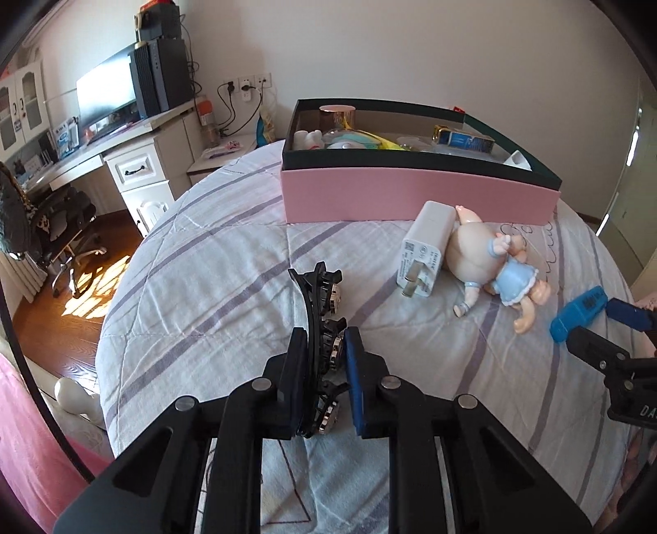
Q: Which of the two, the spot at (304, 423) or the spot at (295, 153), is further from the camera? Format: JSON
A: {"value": "spot at (295, 153)"}
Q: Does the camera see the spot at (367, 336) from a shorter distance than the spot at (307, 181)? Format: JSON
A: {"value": true}
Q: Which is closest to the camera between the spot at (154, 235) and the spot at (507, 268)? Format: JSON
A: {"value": "spot at (507, 268)"}
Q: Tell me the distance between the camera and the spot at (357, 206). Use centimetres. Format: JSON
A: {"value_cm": 19.1}
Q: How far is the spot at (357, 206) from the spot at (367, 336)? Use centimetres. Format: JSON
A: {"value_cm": 10.4}
